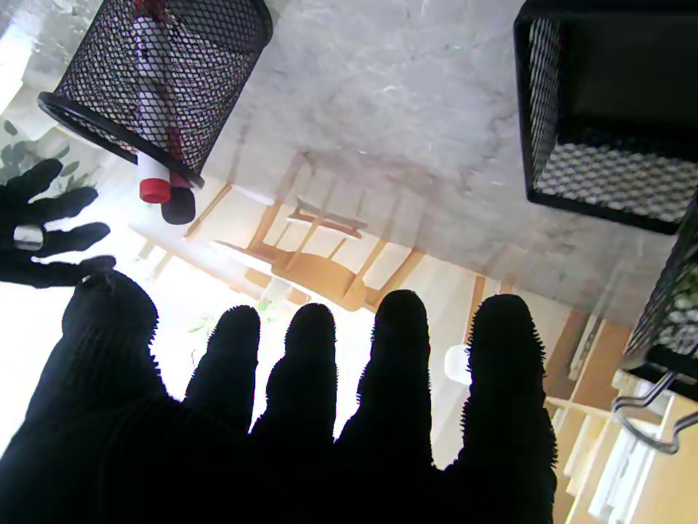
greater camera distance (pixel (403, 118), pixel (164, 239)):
Pixel (164, 239)
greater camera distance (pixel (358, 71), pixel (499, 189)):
Pixel (499, 189)
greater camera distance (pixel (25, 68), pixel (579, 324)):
Pixel (25, 68)
